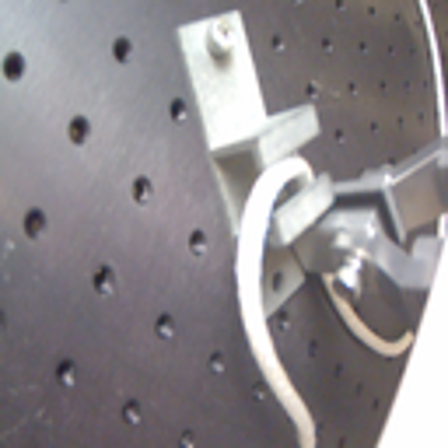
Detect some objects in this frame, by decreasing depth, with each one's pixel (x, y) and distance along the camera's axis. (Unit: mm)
- white cable: [390, 348], 193 mm
- silver screw: [222, 36], 121 mm
- silver metal bracket: [243, 138], 110 mm

